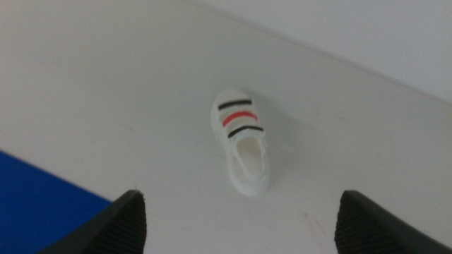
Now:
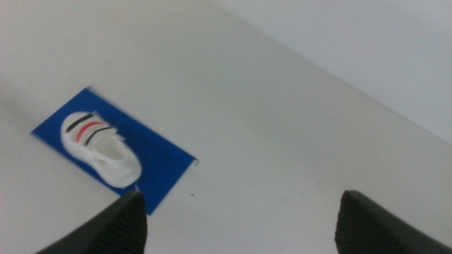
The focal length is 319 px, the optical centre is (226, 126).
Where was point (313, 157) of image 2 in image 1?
[292, 183]
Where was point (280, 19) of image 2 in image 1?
out of view
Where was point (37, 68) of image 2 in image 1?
out of view
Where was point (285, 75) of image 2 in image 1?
[248, 61]
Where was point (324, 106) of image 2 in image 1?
[305, 98]
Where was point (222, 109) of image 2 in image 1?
[165, 133]
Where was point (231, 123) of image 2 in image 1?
[178, 152]
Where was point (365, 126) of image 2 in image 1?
[362, 119]
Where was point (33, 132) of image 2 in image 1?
out of view
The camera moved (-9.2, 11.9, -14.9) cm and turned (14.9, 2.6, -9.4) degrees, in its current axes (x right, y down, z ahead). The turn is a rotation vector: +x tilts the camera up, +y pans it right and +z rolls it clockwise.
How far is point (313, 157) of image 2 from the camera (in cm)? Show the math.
Match in image 1: (292, 183)
Lens distortion: small
Corrected for the turn = (292, 183) rotated by (-14.9, -2.6, 9.4) degrees = (264, 284)
Parallax in y = 284 - 157 = 127 px
Pixels from centre = 284 - 126 = 158 px
Depth = (focal length · move down - pixels from centre · move ahead) / parallax = (319 · 11.9 - 158 · (-14.9)) / 127 = (3796.1 - (-2354.2)) / 127 = 6150.3 / 127 = 48.4 cm
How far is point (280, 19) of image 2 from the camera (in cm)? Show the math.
Match in image 1: out of view, so can't triangulate
Depth by eye ≈ 58.5 cm
